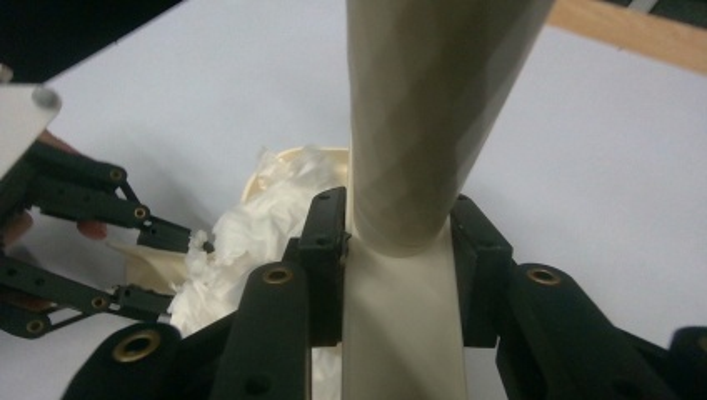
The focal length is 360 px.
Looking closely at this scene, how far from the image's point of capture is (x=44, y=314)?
152 mm

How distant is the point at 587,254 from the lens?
214 millimetres

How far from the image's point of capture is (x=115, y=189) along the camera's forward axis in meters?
0.18

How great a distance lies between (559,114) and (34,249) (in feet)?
1.27

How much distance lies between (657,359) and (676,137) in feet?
0.89

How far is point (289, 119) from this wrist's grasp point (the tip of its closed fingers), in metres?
0.20

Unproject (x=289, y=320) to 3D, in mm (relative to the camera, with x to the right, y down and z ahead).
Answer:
(-11, 20, 60)

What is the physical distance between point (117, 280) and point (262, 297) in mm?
216

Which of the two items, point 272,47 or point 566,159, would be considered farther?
point 272,47

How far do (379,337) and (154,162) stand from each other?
0.868 ft

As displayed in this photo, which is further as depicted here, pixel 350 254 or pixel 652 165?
pixel 652 165

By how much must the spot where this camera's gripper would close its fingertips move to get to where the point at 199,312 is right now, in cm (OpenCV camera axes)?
(-7.5, 4.2, 4.3)

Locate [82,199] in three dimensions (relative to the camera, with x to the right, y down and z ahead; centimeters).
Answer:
(-12.8, 0.0, 17.0)

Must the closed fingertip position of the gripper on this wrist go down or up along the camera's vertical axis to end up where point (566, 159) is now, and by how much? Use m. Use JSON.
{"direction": "up", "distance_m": 0.035}

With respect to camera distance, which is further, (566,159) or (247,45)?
(247,45)

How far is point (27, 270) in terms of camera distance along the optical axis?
0.492ft

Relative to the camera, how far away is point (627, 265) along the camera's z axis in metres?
0.21

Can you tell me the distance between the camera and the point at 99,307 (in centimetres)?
16.4

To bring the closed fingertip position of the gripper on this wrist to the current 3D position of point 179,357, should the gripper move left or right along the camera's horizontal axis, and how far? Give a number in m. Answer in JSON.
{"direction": "left", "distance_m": 0.037}

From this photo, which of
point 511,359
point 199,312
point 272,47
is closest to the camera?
point 511,359

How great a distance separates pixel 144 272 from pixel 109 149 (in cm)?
13.7

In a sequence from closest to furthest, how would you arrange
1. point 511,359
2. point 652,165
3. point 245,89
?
point 511,359
point 652,165
point 245,89

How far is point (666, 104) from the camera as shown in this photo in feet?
0.88

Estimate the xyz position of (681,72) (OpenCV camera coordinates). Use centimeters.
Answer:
(25.9, -10.0, 28.4)

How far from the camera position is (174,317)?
161 mm

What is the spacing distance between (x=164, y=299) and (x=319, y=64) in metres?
0.23

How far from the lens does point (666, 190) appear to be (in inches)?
9.13
